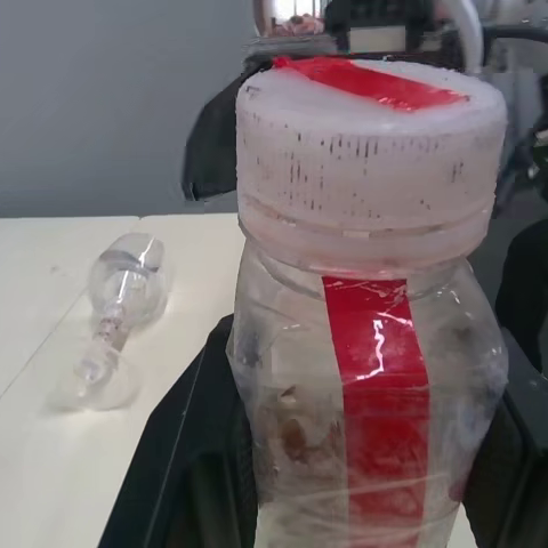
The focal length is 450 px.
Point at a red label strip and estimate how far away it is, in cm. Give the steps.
Position in the image: (380, 362)
Endpoints: (345, 415), (429, 406)
Span in the image = sqrt((429 - 345)^2 + (415 - 406)^2) = 84 px
Physical span: about 1.1 cm
Distance = focal length * physical span / span in the image = 450 * 1.1 / 84 = 5.9 cm
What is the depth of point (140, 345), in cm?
37.6
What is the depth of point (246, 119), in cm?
5.9
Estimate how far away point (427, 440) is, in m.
0.063
